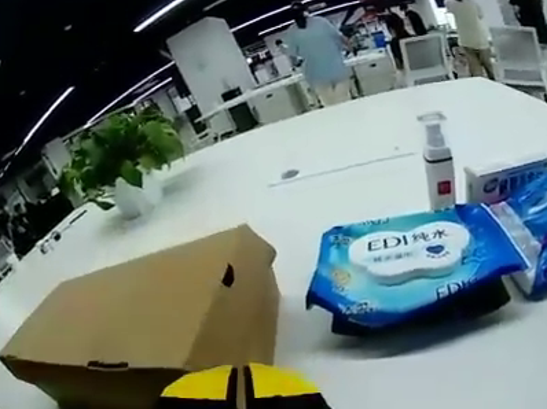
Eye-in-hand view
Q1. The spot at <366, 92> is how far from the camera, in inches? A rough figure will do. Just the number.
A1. 108

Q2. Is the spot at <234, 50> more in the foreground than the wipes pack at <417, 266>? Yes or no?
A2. No.

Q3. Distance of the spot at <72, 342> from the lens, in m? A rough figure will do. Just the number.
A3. 0.16

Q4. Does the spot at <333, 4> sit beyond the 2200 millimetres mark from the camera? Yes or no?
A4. Yes.

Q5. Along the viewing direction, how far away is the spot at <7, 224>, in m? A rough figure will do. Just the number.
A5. 3.87

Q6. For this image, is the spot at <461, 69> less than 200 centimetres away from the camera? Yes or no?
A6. No.

